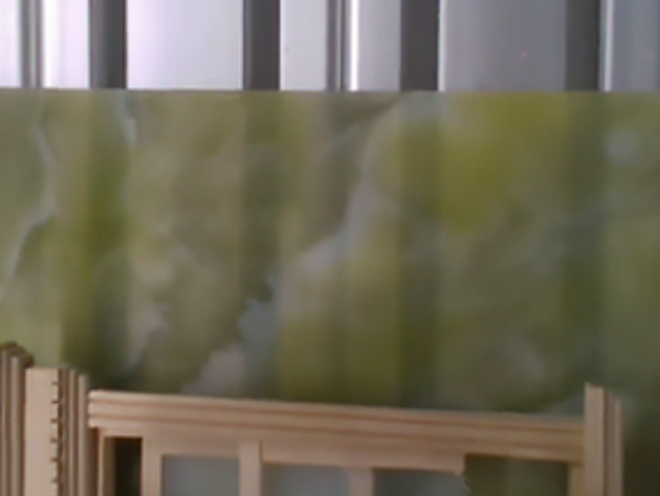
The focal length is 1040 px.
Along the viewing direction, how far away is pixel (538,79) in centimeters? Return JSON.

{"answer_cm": 25.9}

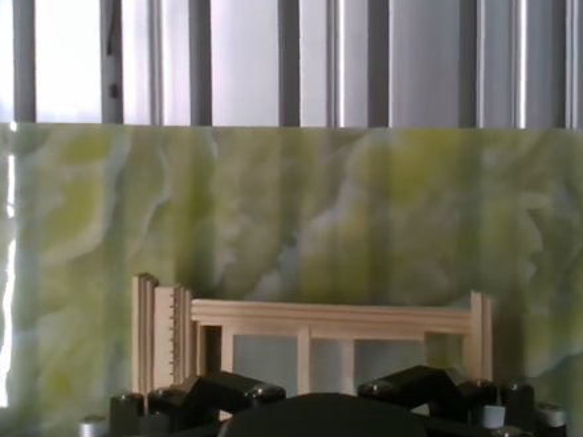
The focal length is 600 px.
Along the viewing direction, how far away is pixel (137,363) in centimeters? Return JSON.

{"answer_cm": 25.0}

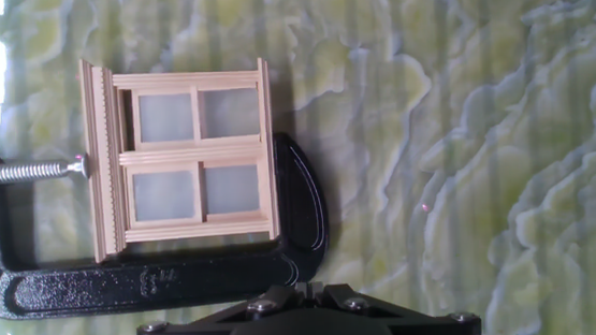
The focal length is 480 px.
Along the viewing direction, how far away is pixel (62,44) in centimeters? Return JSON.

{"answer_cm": 41.1}

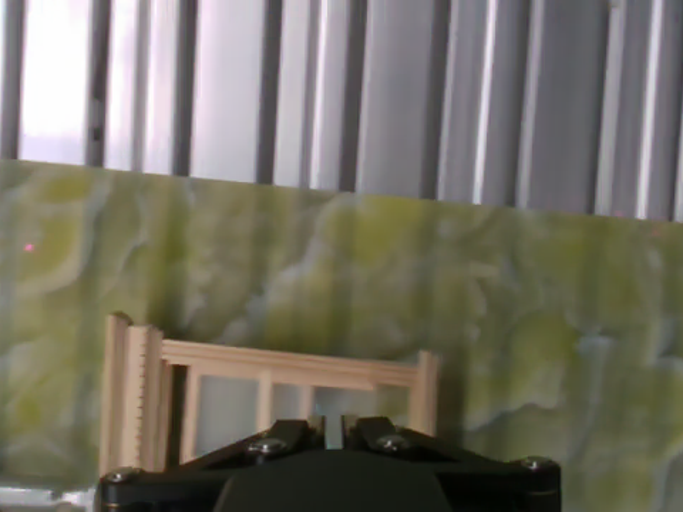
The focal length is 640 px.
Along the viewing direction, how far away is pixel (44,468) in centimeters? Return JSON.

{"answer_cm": 30.7}

